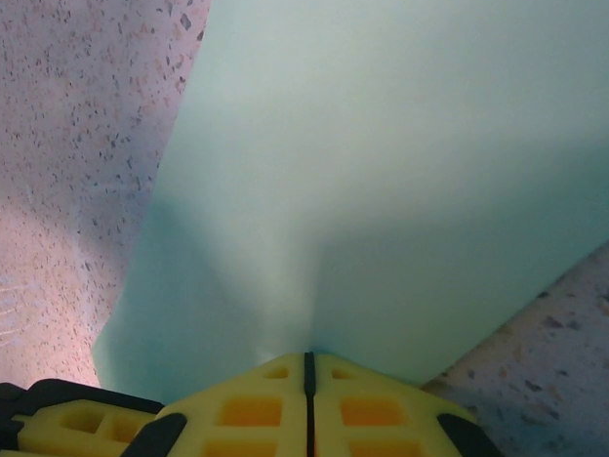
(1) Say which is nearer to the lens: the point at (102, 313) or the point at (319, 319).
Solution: The point at (319, 319)
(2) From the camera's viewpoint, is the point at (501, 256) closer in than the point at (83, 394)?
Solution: Yes
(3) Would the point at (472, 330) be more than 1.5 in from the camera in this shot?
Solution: Yes
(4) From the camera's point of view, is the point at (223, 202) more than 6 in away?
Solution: No
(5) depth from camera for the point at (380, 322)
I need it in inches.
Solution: Approx. 3.1 in
